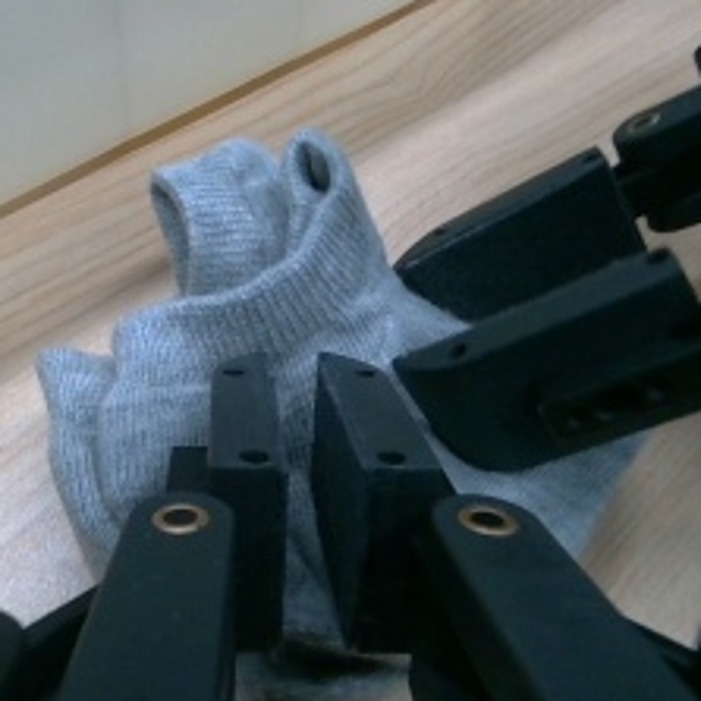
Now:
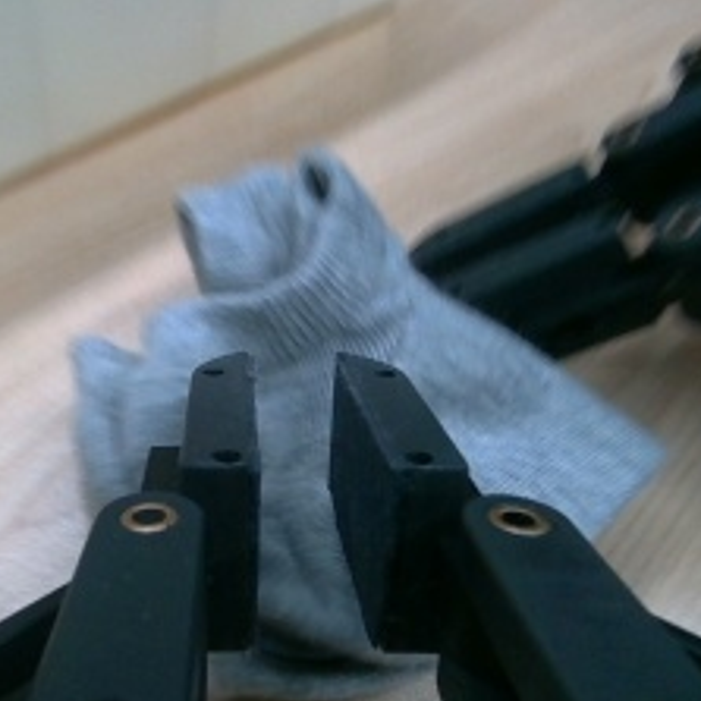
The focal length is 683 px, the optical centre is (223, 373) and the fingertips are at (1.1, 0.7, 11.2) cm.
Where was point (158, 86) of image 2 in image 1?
[241, 59]
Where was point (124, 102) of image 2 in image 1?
[205, 77]
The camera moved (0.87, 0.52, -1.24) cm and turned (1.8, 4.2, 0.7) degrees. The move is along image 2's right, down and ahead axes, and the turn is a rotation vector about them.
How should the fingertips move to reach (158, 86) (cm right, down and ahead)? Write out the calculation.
In image 1: (241, 59)
Lens distortion: small
Without the rotation = (241, 59) rotated by (-1.8, -4.2, -0.7) degrees = (187, 84)
Parallax in x = 187 - 158 = 29 px
Pixels from centre = 187 - 223 = -36 px
Depth = (focal length * move right - pixels from centre * move ahead) / parallax = (683 * 0.87 - (-36) * (-1.24)) / 29 = (594.21 - 44.64) / 29 = 549.57 / 29 = 19.0 cm
Right of the camera = (x - centre x) * depth / focal length = (158 - 223) * 19.0 / 683 = -1.8 cm
Down from the camera = (y - centre y) * depth / focal length = (86 - 373) * 19.0 / 683 = -8.0 cm
From the fingertips = (right, down, depth) - fingertips = (-1.8, -8.0, 19.0) - (1.1, 0.7, 11.2) = (-2.9, -8.7, 7.8) cm
Would closing now pinch that exact spot? no
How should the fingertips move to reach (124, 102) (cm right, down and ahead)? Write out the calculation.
In image 1: (205, 77)
Lens distortion: small
Without the rotation = (205, 77) rotated by (-1.8, -4.2, -0.7) degrees = (152, 101)
Parallax in x = 152 - 124 = 28 px
Pixels from centre = 152 - 223 = -71 px
Depth = (focal length * move right - pixels from centre * move ahead) / parallax = (683 * 0.87 - (-71) * (-1.24)) / 28 = (594.21 - 88.04) / 28 = 506.17 / 28 = 18.1 cm
Right of the camera = (x - centre x) * depth / focal length = (124 - 223) * 18.1 / 683 = -2.6 cm
Down from the camera = (y - centre y) * depth / focal length = (102 - 373) * 18.1 / 683 = -7.2 cm
From the fingertips = (right, down, depth) - fingertips = (-2.6, -7.2, 18.1) - (1.1, 0.7, 11.2) = (-3.7, -7.9, 6.9) cm
Would closing now pinch that exact spot? no
